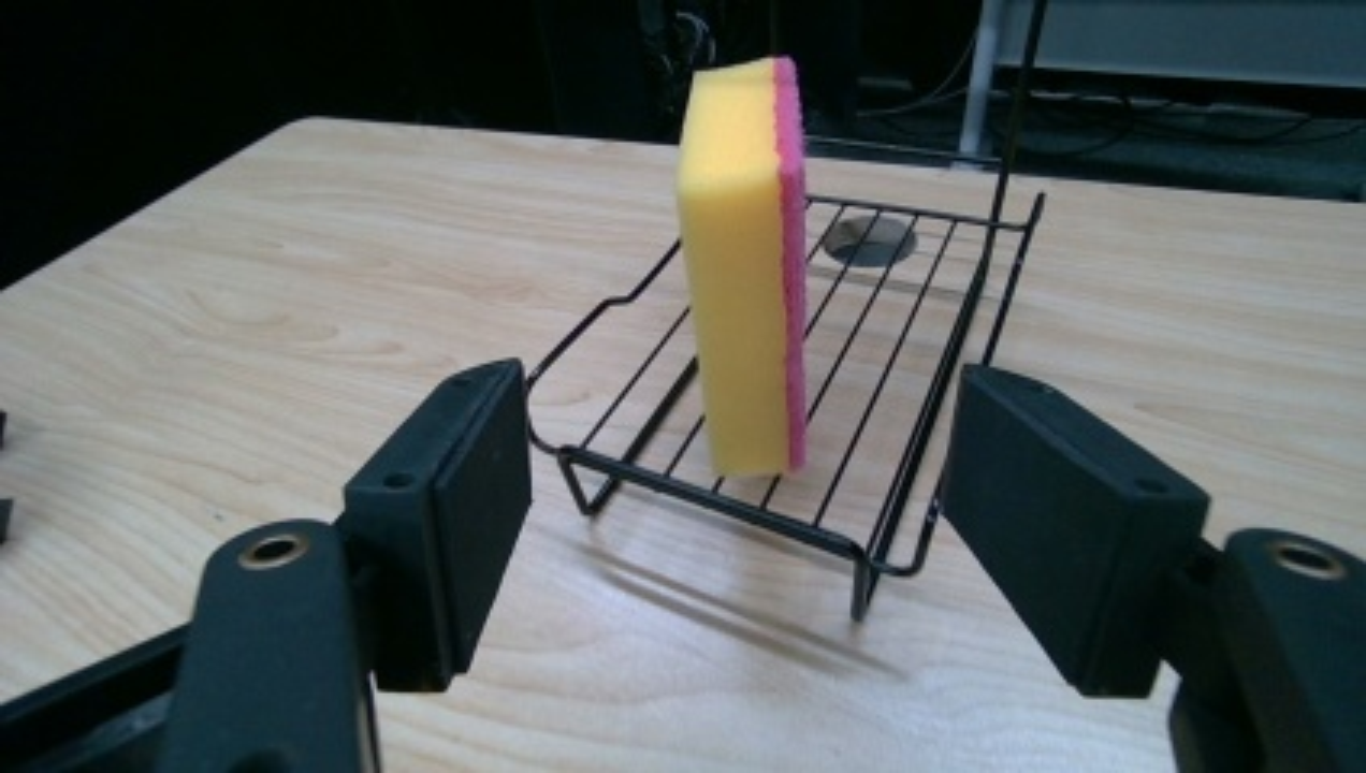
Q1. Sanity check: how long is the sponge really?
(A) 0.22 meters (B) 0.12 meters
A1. (B) 0.12 meters

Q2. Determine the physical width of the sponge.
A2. 0.03 meters

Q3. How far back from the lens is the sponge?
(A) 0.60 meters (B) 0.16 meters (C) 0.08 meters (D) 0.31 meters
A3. (B) 0.16 meters

